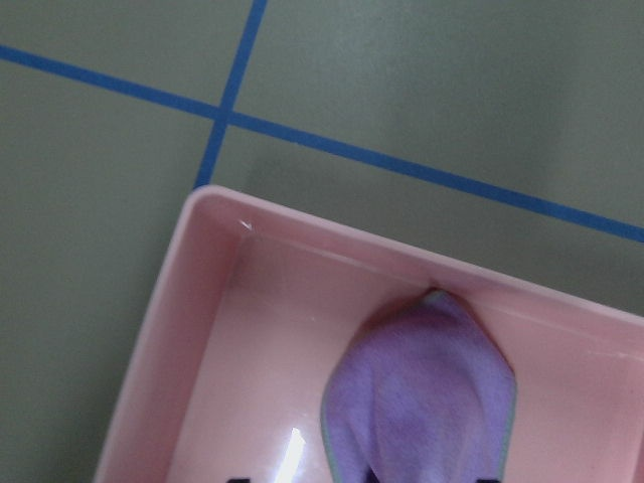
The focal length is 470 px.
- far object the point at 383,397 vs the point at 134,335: The point at 134,335
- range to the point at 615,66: 344 mm
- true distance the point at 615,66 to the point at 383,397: 295 mm
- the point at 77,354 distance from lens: 331 mm
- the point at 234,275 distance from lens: 330 mm
